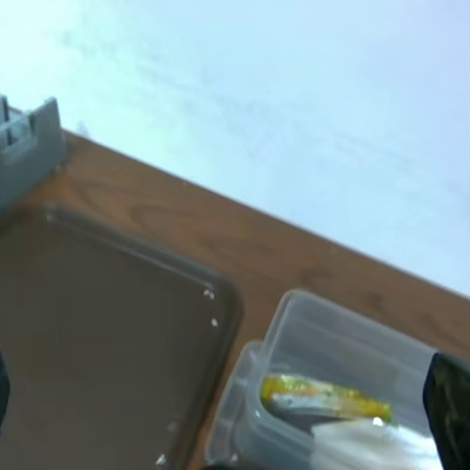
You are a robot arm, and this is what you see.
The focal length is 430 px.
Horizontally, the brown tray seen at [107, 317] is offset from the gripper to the left.
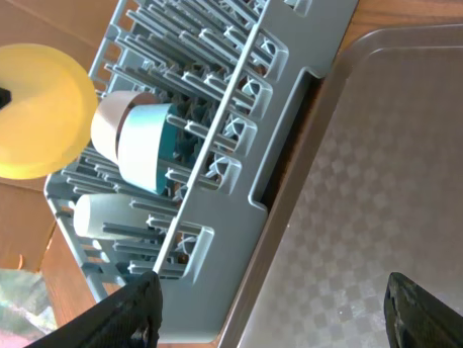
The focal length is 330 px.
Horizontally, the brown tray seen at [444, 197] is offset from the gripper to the right.
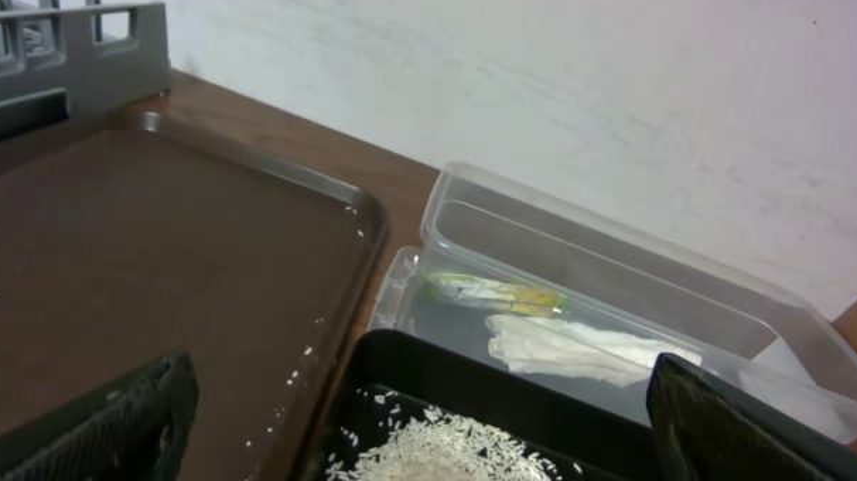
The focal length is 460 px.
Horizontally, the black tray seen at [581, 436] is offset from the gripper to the right.
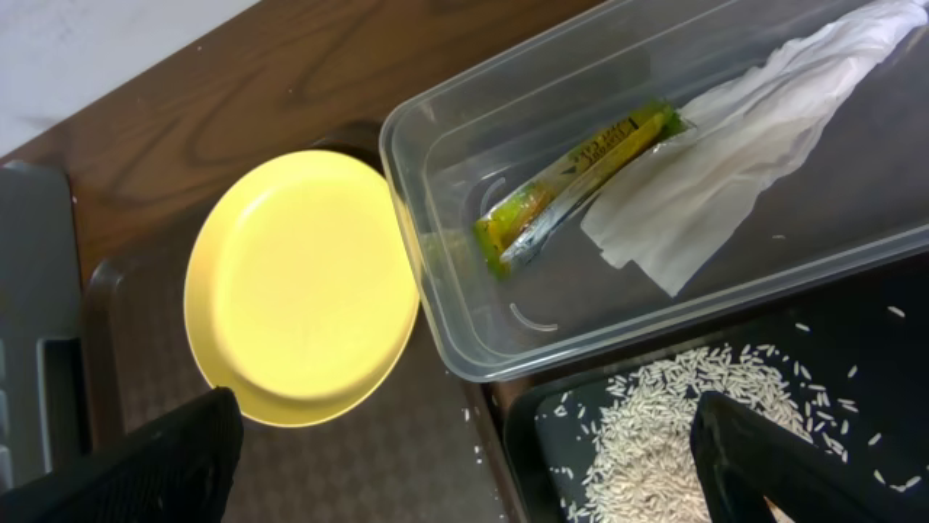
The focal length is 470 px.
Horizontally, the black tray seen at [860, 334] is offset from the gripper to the right.
